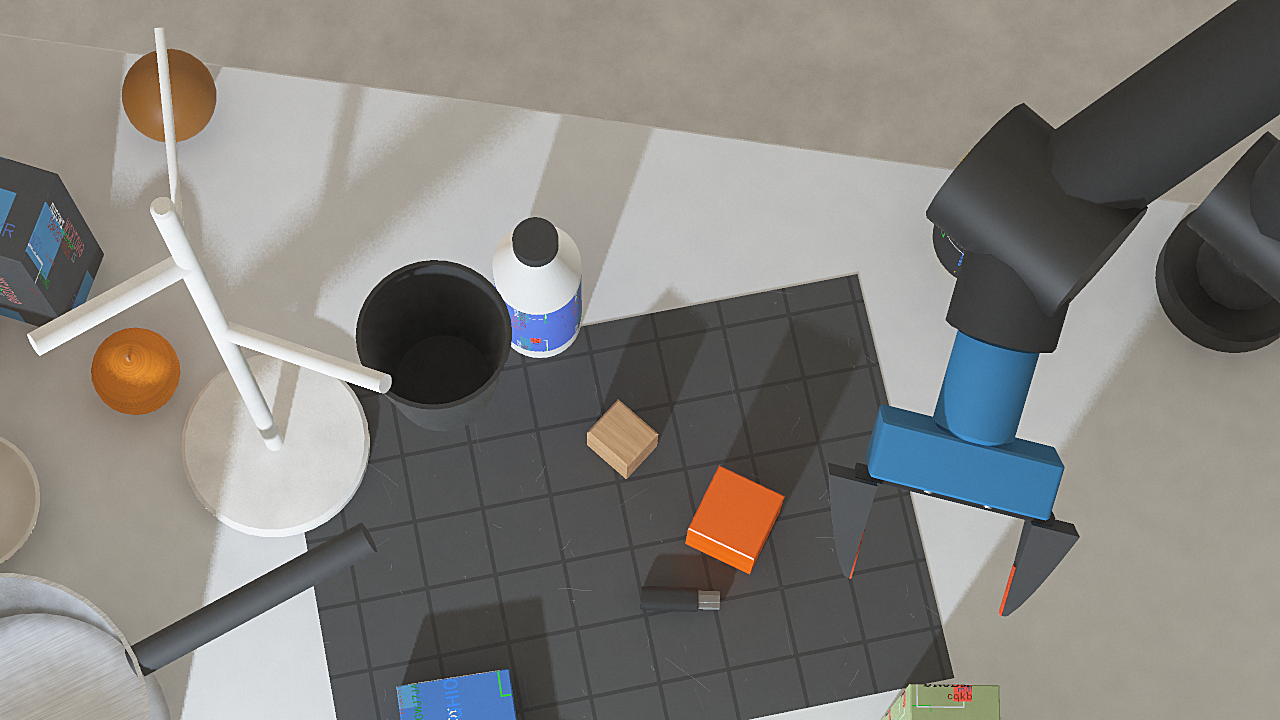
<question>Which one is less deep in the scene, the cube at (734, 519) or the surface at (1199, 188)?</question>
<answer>the cube at (734, 519)</answer>
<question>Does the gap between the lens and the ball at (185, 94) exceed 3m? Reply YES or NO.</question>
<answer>NO</answer>
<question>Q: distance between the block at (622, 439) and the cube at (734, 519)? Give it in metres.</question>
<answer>0.10m</answer>
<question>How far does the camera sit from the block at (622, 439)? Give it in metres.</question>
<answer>1.74m</answer>
